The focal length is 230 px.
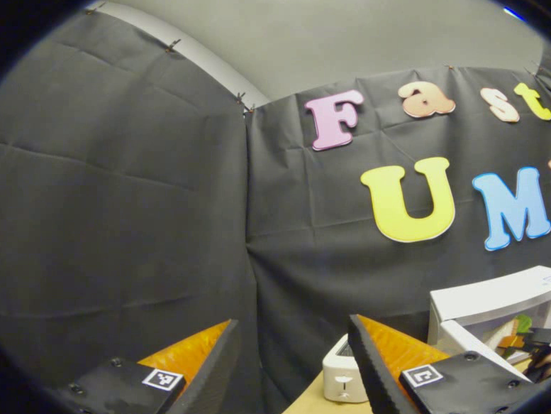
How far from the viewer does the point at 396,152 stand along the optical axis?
80.3cm

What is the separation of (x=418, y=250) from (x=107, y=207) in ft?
3.188

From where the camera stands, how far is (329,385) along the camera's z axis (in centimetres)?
36.1

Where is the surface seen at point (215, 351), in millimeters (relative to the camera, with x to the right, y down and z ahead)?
(-34, 86, 95)

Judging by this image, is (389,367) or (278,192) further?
(278,192)

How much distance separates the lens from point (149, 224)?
0.587 metres

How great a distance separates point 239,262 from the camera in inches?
33.56

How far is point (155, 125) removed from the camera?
680 millimetres

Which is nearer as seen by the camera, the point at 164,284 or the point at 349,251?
the point at 164,284

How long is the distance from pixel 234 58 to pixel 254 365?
3027 mm

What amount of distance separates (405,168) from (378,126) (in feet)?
0.875

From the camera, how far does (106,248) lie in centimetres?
44.8

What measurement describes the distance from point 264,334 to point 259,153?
97.6 cm

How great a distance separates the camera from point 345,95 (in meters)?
1.013

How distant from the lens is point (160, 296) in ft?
1.758

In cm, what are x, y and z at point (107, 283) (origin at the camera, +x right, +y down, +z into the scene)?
(-42.3, 20.7, 41.9)

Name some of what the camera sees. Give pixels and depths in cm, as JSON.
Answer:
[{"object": "toaster", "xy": [343, 376], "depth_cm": 35.1}]

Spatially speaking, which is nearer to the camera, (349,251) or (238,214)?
(349,251)
